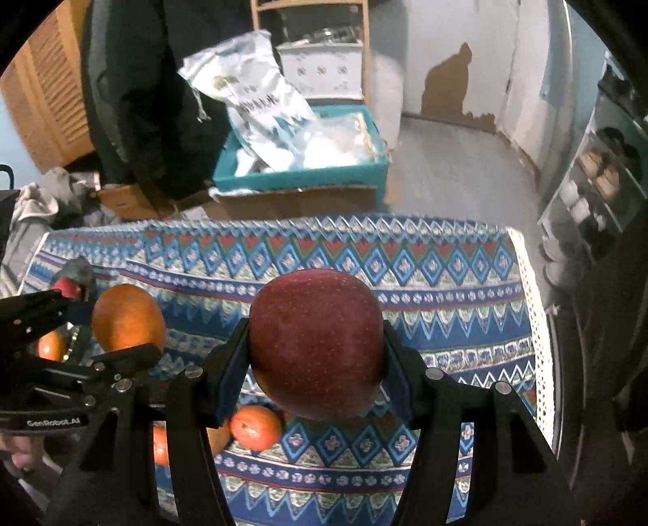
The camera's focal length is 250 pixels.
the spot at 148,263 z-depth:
31.2 centimetres.
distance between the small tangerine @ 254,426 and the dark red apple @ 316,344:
15.6 centimetres.
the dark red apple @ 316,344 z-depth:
8.7 centimetres.
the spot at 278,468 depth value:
18.1 centimetres.
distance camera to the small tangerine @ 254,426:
18.0 centimetres.
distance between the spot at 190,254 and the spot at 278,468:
29.3 centimetres.
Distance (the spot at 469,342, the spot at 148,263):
43.8 centimetres.
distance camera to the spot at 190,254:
32.5 centimetres.
